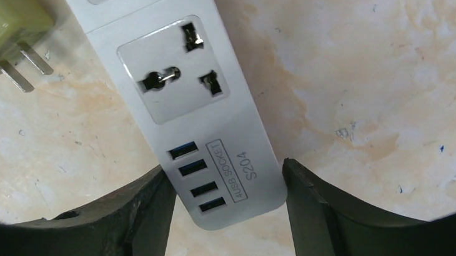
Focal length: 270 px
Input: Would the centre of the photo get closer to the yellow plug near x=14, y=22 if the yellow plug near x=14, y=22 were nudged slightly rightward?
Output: yes
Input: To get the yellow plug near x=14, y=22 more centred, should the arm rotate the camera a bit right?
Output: no
